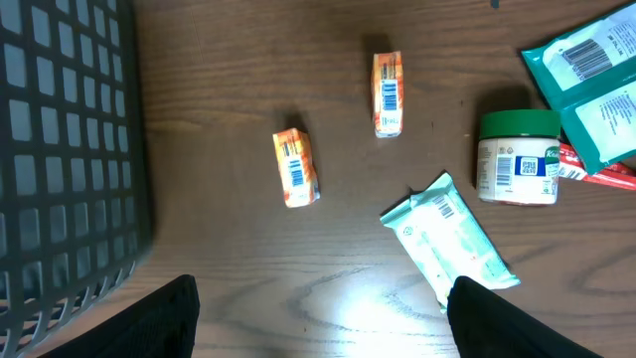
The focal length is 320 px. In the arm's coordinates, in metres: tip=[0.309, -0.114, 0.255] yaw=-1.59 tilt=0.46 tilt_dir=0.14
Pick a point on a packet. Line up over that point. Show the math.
Packet: pixel (431, 222)
Going straight down, the gripper lands at: (336, 210)
Error right in the picture: about 0.097 m
Error up in the picture: about -0.008 m
Picture right, in the arm's axes = (cos(yaw), sin(yaw)) = (cos(-1.59), sin(-1.59)) = (-0.019, -1.000)
Picture up, in the arm's axes = (-sin(yaw), cos(yaw)) = (1.000, -0.019)
Move = error right * picture right + error up * picture up = 0.097 * (-0.019, -1.000) + (-0.008) * (1.000, -0.019) = (-0.010, -0.097) m
Goal = tip + move = (0.309, -0.114) + (-0.010, -0.097) = (0.299, -0.211) m
Length of the move = sqrt((-0.010)^2 + (-0.097)^2) = 0.098 m
Lined up already (within 0.02 m)? 0.098 >= 0.02, so no
